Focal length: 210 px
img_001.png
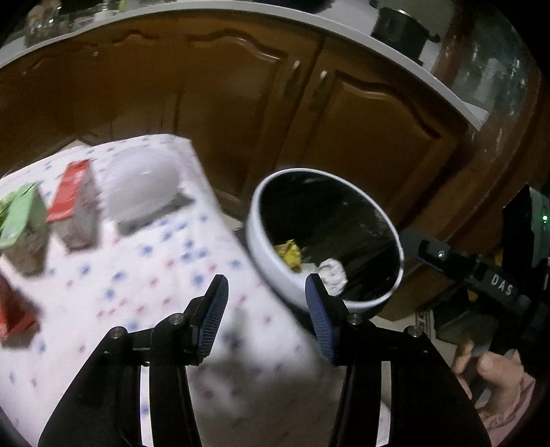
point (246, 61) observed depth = 441 mm
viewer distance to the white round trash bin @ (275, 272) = 179 mm
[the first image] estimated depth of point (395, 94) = 372 mm
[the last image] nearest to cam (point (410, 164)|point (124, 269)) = point (124, 269)
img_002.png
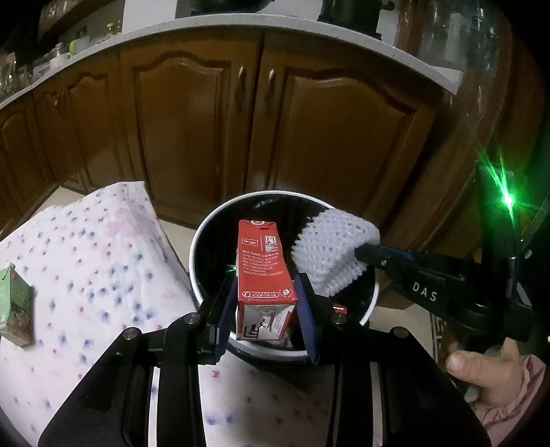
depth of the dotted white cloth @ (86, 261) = 184 mm
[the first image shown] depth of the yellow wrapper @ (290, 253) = 347 mm
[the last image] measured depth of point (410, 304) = 696 mm
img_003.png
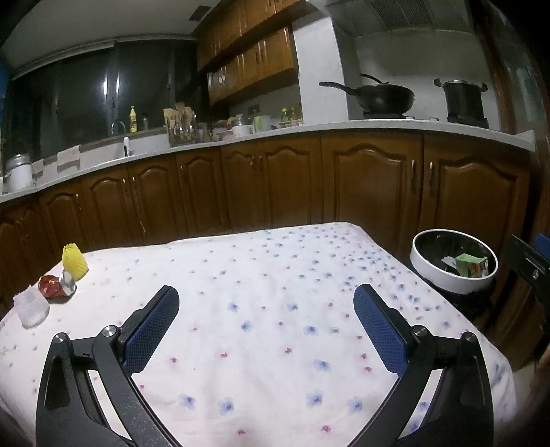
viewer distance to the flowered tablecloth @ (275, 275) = 340 mm
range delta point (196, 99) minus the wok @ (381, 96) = 1199 mm
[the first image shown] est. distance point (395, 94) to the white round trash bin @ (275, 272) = 517 mm
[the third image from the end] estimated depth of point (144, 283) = 151 mm
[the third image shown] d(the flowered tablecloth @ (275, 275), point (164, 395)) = 246 mm
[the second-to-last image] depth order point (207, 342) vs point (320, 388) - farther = point (320, 388)
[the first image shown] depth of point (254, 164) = 659 mm
